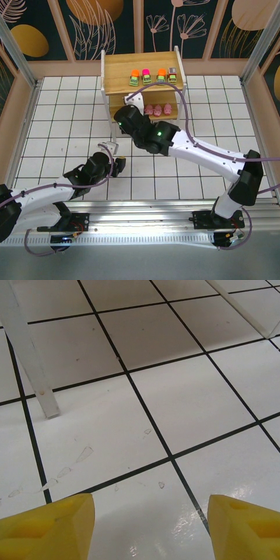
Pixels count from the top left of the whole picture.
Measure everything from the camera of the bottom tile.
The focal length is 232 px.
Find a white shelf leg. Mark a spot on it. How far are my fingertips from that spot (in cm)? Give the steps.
Where the fingertips would meet: at (150, 505), depth ≈ 9.4 cm
White shelf leg: at (26, 350), depth ≈ 13.6 cm
Forward = object depth - fingertip depth = 13.6 - 9.4 = 4.2 cm
Right of the fingertips ≈ -7.3 cm
Down from the fingertips ≈ -7.6 cm
Distance = sqrt(forward^2 + right^2 + down^2) = sqrt(4.2^2 + (-7.3)^2 + (-7.6)^2) = 11.3 cm
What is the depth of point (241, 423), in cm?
22.4
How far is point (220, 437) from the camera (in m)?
0.213
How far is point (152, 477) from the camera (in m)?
0.185
